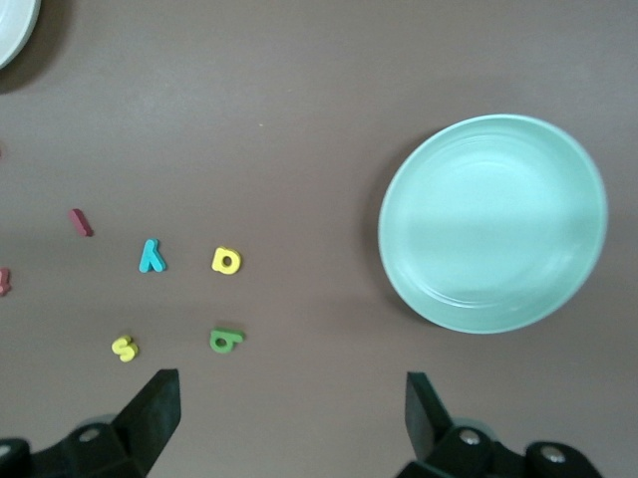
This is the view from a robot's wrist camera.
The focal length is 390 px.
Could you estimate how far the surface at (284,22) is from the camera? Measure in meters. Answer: Somewhere near 0.333 m.
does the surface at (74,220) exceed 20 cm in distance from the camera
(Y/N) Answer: Y
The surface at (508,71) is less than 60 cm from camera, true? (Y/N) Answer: Y
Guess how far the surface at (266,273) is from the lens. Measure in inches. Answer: Approximately 15.1 in.
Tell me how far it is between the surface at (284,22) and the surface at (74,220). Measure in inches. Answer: That's roughly 10.7 in.
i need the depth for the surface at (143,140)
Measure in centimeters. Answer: 35.9 cm.
